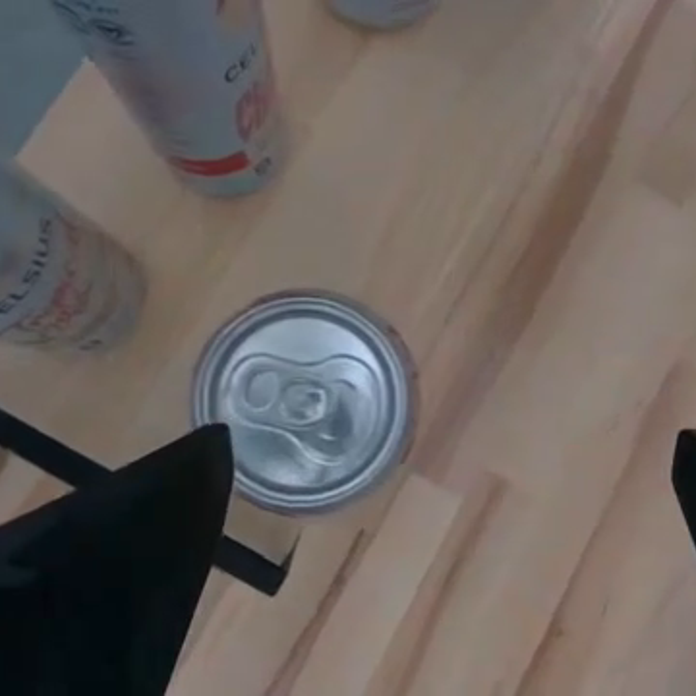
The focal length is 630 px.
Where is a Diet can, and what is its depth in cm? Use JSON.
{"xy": [304, 376], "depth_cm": 16.3}
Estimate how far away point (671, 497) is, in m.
0.45
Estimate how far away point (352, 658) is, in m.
0.42
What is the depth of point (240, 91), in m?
0.21
